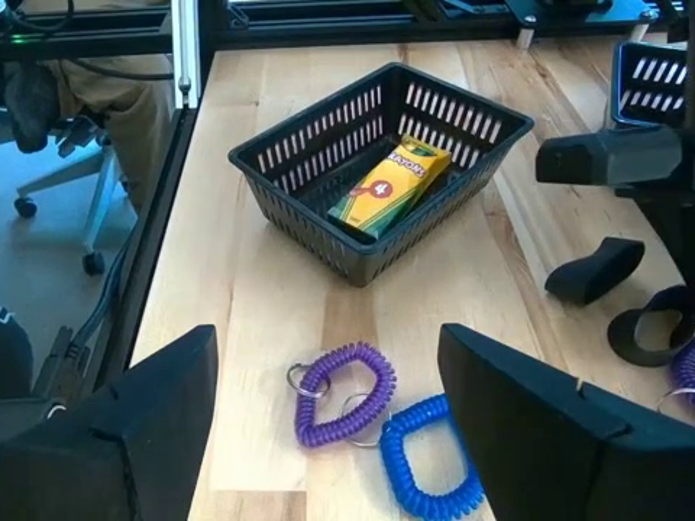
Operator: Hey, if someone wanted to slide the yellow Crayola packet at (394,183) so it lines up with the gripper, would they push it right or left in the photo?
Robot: left
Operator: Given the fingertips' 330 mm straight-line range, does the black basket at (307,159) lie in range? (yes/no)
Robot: yes
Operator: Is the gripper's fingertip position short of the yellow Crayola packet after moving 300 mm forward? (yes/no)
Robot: no
